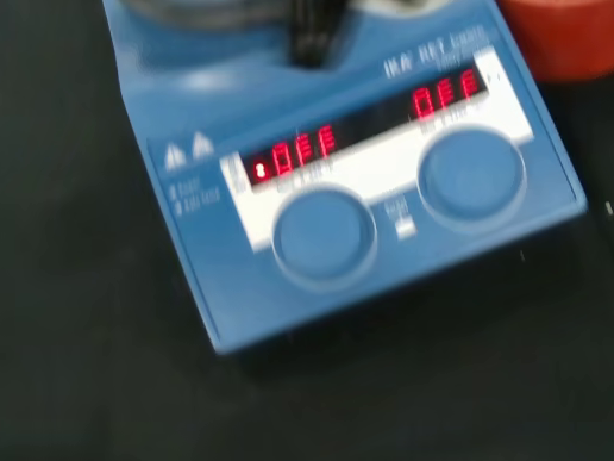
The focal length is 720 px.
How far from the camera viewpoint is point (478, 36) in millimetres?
292

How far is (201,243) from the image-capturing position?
289 millimetres

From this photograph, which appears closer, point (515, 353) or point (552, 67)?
point (515, 353)

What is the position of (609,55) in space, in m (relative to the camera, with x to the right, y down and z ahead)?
(0.135, -0.078, 0.326)

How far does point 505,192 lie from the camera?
0.272 meters

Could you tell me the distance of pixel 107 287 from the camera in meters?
0.342

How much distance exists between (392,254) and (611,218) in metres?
0.100

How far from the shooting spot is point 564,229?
0.305 meters

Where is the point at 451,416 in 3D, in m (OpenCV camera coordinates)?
(0.057, 0.073, 0.282)

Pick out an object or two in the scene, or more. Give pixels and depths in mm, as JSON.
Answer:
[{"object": "heater", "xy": [355, 203], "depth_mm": 281}]

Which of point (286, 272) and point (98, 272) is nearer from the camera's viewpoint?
point (286, 272)

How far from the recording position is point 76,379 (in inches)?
12.75

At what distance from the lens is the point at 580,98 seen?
1.093ft

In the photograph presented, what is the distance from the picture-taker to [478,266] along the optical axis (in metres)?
0.306

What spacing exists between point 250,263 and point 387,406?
7.9cm

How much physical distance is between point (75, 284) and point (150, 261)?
0.037 meters

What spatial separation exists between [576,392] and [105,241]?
22.2cm
